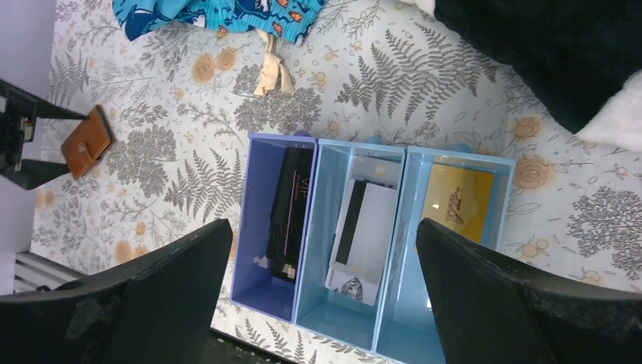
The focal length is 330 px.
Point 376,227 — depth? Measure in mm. 318mm
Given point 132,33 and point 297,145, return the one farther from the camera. Point 132,33
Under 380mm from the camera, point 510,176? Yes
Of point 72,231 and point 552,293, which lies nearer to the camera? Point 552,293
